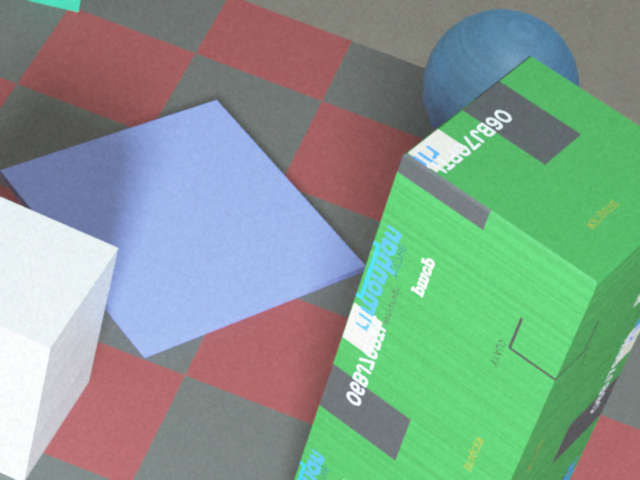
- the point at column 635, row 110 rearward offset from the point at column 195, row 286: 61.2 inches.
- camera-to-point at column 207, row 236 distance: 34.6 inches.
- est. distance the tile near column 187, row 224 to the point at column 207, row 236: 0.4 inches.
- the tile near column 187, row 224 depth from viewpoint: 34.7 inches.
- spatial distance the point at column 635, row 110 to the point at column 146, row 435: 65.9 inches.
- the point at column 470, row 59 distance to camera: 35.8 inches.
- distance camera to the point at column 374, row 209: 36.0 inches.
